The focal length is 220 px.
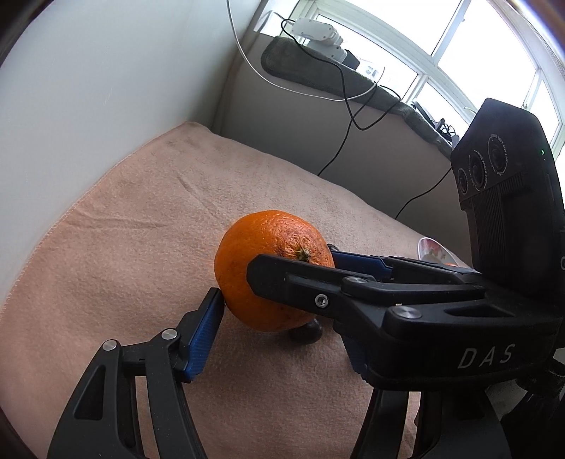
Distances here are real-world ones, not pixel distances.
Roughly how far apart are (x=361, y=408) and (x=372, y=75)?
135.3 centimetres

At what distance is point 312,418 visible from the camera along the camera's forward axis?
0.106 metres

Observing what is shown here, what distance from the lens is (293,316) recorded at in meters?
0.101

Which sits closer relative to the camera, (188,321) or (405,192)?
(188,321)

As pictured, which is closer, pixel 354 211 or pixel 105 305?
pixel 105 305

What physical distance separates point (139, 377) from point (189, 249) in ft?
0.343

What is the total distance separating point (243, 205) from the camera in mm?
220

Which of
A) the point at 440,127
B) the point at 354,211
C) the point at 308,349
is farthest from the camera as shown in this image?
the point at 440,127

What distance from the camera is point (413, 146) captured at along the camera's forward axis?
0.392m

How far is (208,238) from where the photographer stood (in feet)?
0.578

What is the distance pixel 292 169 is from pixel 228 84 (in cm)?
25.6

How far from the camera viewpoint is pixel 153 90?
165 millimetres

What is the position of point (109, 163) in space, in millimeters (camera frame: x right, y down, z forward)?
(-166, -70, 157)

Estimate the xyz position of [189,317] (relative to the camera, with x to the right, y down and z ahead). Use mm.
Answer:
(-39, 37, 86)

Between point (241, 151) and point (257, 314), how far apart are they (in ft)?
0.820

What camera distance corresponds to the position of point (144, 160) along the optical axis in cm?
19.7

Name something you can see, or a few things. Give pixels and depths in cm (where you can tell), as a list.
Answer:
- white dish (433, 250): 30.0 cm
- white wall (106, 105)
- orange (259, 238): 10.8 cm

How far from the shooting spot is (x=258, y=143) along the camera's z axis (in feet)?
1.463
